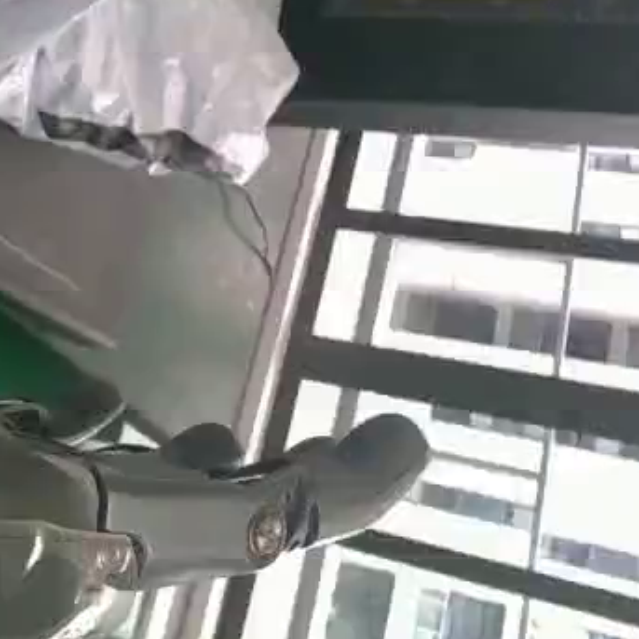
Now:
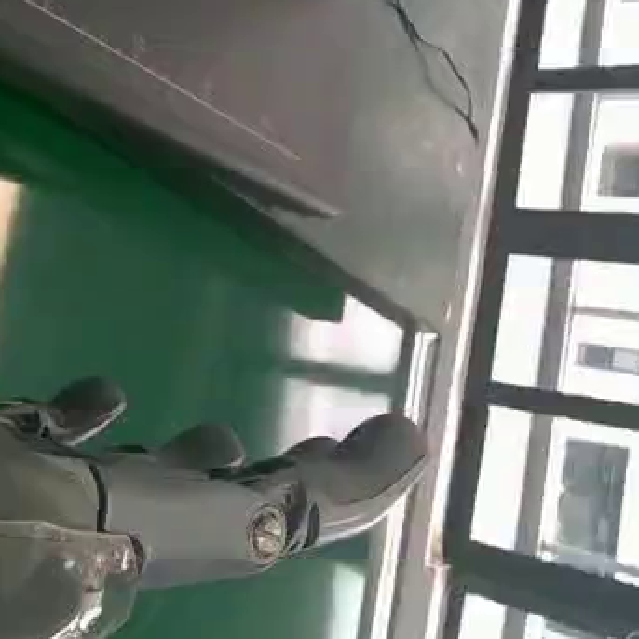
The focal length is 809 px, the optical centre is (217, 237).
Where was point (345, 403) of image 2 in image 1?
hidden
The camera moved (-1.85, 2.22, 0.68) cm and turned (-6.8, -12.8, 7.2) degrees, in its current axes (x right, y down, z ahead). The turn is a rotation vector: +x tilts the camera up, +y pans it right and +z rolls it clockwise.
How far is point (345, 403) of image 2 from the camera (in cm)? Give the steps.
Same point in image 1: hidden, so can't triangulate
Depth ≈ 67.6 cm
